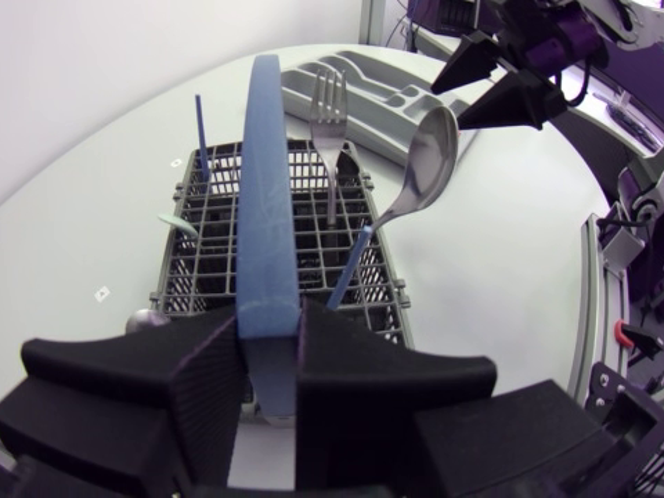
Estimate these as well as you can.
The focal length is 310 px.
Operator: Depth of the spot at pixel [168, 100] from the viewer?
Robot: 547 millimetres
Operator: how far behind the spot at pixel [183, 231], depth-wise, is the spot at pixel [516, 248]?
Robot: 175 millimetres
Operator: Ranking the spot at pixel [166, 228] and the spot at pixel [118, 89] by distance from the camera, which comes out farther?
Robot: the spot at pixel [118, 89]
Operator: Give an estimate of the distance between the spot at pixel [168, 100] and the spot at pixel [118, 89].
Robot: 118 millimetres
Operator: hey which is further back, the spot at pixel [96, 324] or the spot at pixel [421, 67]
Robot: the spot at pixel [421, 67]
